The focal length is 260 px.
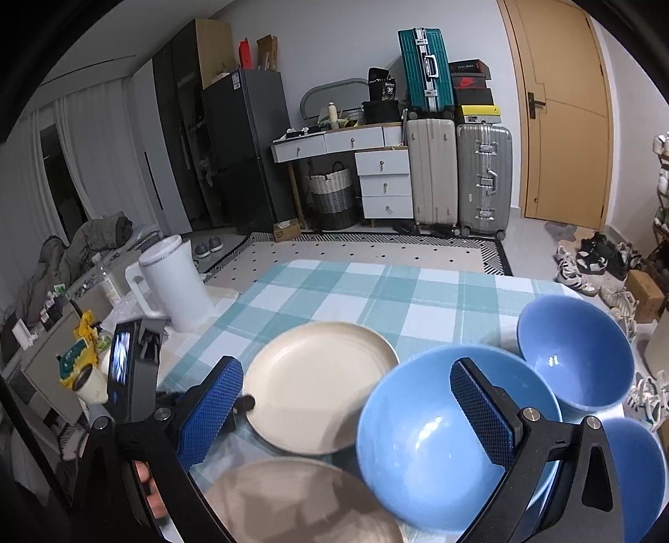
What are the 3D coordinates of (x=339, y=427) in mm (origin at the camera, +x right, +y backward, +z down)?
(-9, -278, 168)

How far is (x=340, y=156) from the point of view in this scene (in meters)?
2.000

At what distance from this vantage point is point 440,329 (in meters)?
0.390

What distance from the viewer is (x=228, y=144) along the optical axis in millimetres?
1886

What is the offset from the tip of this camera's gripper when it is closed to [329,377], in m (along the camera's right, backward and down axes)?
(-0.025, -0.215, 0.088)

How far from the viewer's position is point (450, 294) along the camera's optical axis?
45.7 cm

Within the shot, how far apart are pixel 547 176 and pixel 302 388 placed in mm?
2533

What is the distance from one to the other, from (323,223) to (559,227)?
219.8 centimetres

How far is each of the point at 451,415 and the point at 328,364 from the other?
0.621 ft

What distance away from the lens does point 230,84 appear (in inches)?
58.37

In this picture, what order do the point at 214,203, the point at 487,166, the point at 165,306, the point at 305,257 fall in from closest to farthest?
the point at 165,306, the point at 487,166, the point at 305,257, the point at 214,203

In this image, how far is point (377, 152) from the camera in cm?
161.0

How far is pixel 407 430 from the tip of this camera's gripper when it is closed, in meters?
0.164

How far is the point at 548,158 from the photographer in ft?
4.950

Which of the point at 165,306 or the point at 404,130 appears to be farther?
the point at 404,130

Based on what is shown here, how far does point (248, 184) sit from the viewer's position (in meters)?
2.067

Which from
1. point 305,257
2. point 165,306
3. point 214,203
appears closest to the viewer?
point 165,306

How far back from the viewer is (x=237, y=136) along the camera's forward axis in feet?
5.931

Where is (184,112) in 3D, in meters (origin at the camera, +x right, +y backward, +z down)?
(-1.712, -1.812, -1.861)

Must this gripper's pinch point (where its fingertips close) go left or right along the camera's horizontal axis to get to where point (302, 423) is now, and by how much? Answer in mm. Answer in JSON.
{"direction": "left", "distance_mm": 57}

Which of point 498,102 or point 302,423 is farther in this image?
point 498,102

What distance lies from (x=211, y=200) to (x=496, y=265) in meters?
2.788

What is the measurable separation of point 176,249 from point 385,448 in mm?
650

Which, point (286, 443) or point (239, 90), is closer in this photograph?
point (286, 443)

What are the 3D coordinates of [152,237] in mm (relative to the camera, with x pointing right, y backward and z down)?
(-1438, -1469, -382)

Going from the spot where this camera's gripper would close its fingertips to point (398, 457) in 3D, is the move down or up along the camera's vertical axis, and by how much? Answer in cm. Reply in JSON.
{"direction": "down", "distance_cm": 12.8}

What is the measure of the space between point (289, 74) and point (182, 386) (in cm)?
267.7
